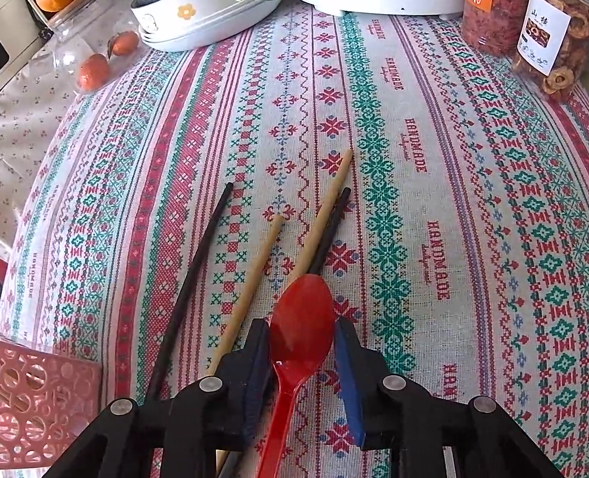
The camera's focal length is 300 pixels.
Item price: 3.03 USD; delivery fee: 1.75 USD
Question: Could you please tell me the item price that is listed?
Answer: 3.03 USD

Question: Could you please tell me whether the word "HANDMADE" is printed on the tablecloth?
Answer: Yes, the word "HANDMADE" is printed on the tablecloth.

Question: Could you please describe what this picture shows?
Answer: A black gripper holds a utensil above a table with a patterned cloth, where dark and light brown sticks lie, with jars, dishes and a pink perforated container around the edges.

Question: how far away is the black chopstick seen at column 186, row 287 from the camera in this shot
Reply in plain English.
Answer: 0.152 metres from the camera.

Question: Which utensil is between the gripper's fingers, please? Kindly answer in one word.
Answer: Spoon

